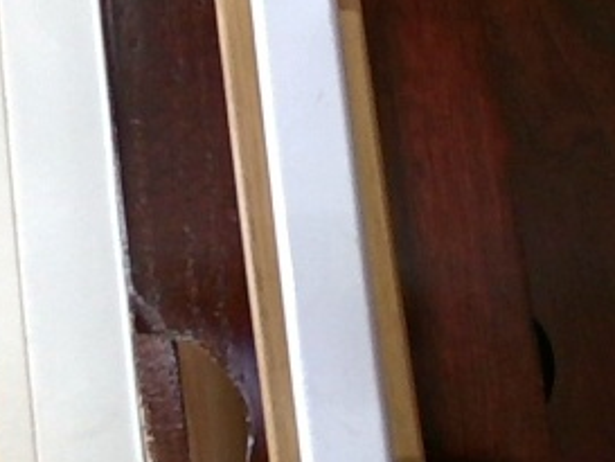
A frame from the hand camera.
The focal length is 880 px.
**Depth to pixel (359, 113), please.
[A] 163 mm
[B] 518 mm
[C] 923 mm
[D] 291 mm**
[A]

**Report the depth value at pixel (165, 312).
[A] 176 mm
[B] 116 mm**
[A]

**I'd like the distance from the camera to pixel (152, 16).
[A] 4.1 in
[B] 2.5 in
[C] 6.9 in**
[C]

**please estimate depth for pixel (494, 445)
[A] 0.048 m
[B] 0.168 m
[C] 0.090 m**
[B]

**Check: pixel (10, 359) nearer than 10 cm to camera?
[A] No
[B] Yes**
[A]

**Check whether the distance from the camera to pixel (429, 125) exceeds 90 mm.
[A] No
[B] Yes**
[B]

